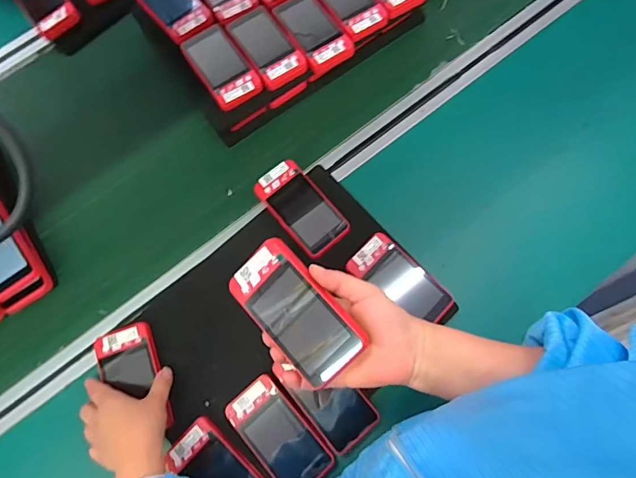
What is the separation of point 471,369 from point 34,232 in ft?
1.79

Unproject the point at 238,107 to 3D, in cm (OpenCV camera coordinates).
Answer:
(-10.6, -17.6, 59.1)

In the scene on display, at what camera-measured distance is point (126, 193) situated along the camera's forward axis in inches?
24.66

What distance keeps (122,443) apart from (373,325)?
26.2cm

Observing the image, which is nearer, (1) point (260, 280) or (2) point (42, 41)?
(1) point (260, 280)

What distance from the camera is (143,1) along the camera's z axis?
0.60 metres

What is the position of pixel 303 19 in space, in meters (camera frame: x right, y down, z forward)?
(-0.027, -0.423, 0.852)

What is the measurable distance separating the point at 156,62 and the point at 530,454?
0.65 m

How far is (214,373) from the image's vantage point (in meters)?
0.52

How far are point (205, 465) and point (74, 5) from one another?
0.64 metres

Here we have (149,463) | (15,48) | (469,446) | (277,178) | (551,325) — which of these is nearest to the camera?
(469,446)

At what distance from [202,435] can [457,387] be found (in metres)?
0.28

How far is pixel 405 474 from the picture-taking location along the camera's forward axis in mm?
250

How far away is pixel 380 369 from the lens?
0.37 m

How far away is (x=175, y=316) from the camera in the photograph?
1.737ft

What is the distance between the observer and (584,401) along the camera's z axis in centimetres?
24.0

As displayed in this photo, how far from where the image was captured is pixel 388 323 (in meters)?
0.36

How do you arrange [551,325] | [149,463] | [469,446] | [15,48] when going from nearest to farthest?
[469,446] → [551,325] → [149,463] → [15,48]

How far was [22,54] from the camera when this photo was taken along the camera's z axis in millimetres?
614

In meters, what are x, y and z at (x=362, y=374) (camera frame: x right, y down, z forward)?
(0.037, 0.111, 0.371)

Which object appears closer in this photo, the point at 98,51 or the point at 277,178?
the point at 277,178

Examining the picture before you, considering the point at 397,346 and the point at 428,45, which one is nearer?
the point at 397,346

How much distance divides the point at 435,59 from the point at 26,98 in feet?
1.91
